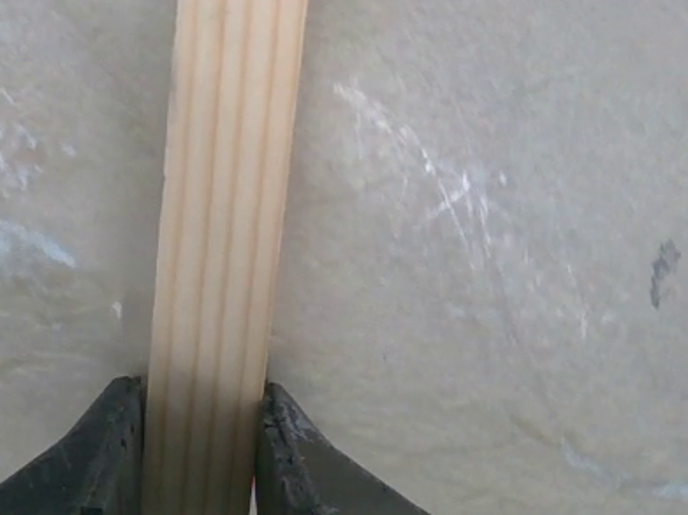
### How far does the camera sit from the spot at pixel 495,173? Roughly is fine. Reply in plain English.
From the viewpoint of this photo, the spot at pixel 495,173 is 0.15m away.

### distance from the spot at pixel 495,173 to the spot at pixel 307,449? Roughly is fine. Reply in plain English.
The straight-line distance between the spot at pixel 495,173 and the spot at pixel 307,449 is 0.07m.

### Less than 0.08m between the lens and the spot at pixel 245,280? Write 1 for yes and 0 for no.
0

### how far apart the spot at pixel 507,391 and the spot at pixel 363,115
Roughly is fine. Reply in plain English.
Taking depth into account, the spot at pixel 507,391 and the spot at pixel 363,115 are 0.06m apart.

### Estimate depth: the spot at pixel 507,391. Roughly is fine. Reply in plain English.
Relative to the camera, the spot at pixel 507,391 sits at a depth of 0.16m.

### If you measured straight from the spot at pixel 416,46 to the spot at pixel 644,394 with a ruler, what would you get? Roughly is fine. Reply in plain English.
The vector from the spot at pixel 416,46 to the spot at pixel 644,394 has a length of 0.08m.

### What distance separates the spot at pixel 363,115 from the camera? Roughly is fine. Reply in plain English.
In camera coordinates, the spot at pixel 363,115 has a depth of 0.14m.

